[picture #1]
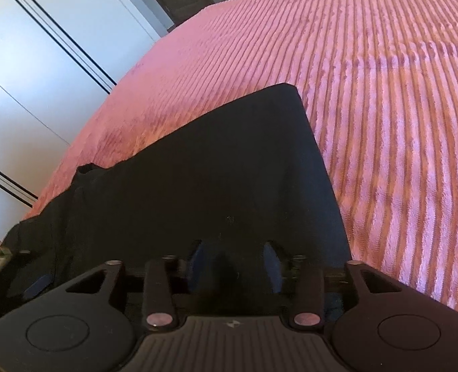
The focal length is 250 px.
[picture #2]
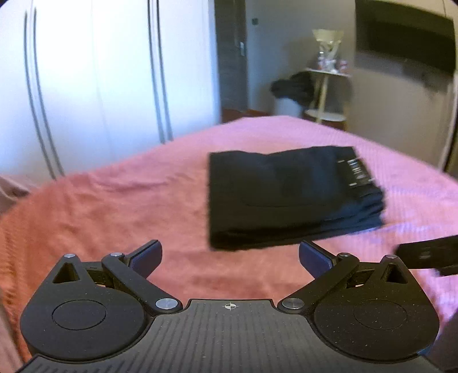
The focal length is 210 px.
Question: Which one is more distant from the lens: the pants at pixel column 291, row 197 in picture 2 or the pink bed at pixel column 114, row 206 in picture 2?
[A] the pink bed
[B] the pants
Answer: A

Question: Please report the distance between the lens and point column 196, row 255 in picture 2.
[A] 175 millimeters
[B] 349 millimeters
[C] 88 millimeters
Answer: B

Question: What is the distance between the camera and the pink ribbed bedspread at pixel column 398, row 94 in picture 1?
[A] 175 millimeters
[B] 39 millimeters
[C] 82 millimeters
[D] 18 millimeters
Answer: A

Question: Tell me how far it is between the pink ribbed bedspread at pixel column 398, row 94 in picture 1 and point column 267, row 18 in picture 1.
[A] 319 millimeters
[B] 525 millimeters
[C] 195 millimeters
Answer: A

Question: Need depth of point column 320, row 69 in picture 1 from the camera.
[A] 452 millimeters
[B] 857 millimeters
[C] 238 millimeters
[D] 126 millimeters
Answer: C

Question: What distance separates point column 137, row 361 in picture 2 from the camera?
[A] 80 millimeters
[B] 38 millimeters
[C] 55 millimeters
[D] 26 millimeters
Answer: B

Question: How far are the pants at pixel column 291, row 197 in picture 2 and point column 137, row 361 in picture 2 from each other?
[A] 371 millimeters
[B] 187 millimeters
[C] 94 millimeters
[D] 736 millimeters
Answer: A

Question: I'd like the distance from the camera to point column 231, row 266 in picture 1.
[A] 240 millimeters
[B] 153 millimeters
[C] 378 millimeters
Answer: B

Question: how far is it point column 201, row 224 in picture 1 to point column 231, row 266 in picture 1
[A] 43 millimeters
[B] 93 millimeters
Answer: A

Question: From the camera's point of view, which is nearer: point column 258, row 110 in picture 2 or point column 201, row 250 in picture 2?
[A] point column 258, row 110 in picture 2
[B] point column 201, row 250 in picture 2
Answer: B

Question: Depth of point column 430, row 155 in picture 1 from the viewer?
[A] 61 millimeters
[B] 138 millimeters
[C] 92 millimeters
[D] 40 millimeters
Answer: B

